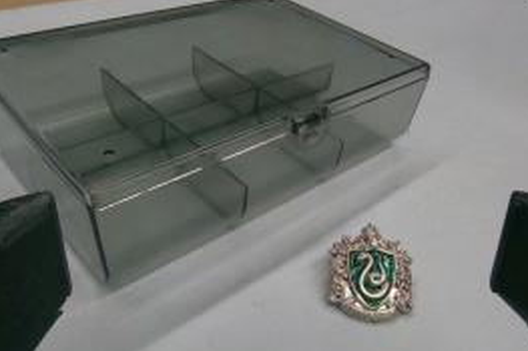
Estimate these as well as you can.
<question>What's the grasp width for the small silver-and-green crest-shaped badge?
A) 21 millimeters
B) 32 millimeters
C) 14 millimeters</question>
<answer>B</answer>
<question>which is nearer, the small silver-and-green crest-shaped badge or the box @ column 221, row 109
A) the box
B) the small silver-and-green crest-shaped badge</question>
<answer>B</answer>
